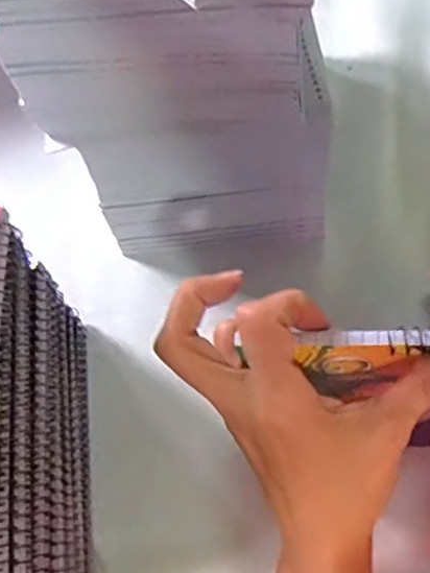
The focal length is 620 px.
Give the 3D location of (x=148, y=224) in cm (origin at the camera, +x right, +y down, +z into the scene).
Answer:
(-4.1, -4.0, 44.0)

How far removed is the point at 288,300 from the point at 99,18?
167 millimetres

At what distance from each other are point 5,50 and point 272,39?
0.129 meters

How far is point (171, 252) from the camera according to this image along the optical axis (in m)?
0.448

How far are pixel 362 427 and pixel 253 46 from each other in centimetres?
19.7

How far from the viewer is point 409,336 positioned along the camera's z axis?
0.776 feet

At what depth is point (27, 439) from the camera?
29.5cm

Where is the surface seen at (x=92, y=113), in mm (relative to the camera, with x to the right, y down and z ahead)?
(-62, -92, 360)

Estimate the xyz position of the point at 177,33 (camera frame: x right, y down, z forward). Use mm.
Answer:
(-15, -120, 317)

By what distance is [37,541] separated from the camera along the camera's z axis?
28.4cm

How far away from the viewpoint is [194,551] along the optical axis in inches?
14.31

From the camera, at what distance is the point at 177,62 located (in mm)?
331

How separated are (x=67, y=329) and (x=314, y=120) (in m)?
0.196

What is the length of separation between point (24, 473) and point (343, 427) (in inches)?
5.63

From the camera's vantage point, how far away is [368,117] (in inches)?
19.92

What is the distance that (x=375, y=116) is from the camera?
0.504m

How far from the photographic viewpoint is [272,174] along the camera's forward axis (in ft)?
1.307
